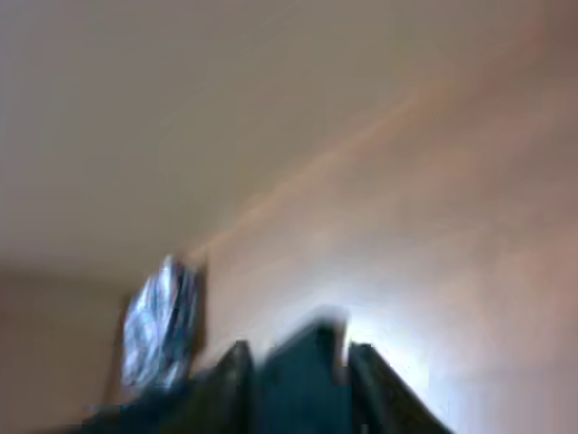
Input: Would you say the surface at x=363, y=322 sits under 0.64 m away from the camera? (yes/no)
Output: Yes.
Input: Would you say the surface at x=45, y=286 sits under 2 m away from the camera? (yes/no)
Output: Yes.
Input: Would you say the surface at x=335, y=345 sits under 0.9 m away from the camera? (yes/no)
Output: Yes.
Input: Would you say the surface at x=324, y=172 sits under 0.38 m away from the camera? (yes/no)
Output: No.
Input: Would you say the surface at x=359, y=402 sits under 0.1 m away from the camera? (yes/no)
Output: Yes.
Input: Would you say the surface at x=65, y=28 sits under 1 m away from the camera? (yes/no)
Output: Yes.
